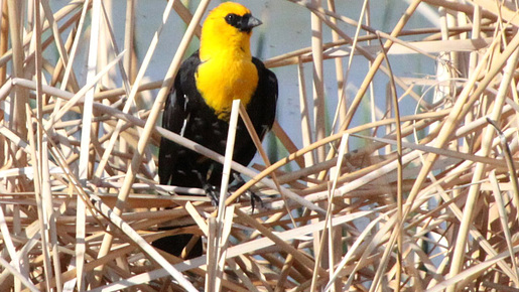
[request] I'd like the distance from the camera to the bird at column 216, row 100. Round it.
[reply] About 89 cm
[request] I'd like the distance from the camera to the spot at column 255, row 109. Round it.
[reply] About 90 cm
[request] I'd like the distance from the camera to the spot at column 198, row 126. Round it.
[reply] About 90 cm
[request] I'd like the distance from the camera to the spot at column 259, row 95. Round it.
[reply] About 90 cm
